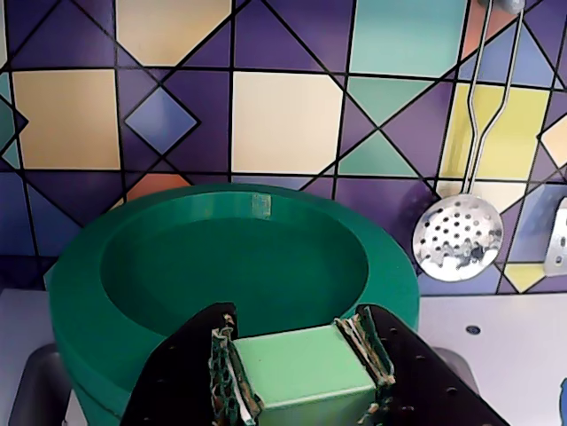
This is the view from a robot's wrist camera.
**Question:** Compute the norm of the vector from the steel skimmer at (457, 237) to the spot at (306, 149).
A: 0.052 m
B: 0.099 m
C: 0.190 m
**Answer:** B: 0.099 m

**Question:** For this image, determine the depth of the steel skimmer at (457, 237).
A: 0.180 m
B: 0.326 m
**Answer:** B: 0.326 m

**Question:** Guess how far the spot at (467, 92) is from the lens.
A: 0.476 m
B: 0.193 m
C: 0.123 m
D: 0.303 m
**Answer:** D: 0.303 m

**Question:** How far into the scene is the spot at (139, 171), counting from the camera?
A: 0.313 m
B: 0.190 m
C: 0.516 m
**Answer:** A: 0.313 m

**Question:** How far from the camera would you say the spot at (81, 130) is?
A: 0.146 m
B: 0.210 m
C: 0.102 m
D: 0.300 m
**Answer:** D: 0.300 m

**Question:** Determine whether the spot at (515, 89) is located at a distance greater than 0.5 m from the camera.
A: No
B: Yes
**Answer:** A: No

